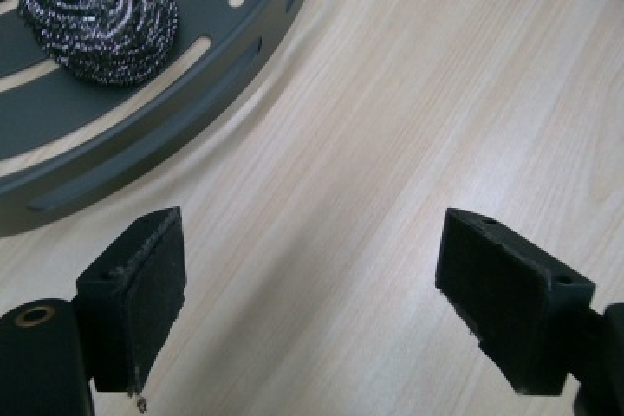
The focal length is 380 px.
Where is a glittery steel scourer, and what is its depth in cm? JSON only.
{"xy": [103, 40], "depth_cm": 14.2}
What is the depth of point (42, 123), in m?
0.169
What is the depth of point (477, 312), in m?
0.085
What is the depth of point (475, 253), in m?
0.085
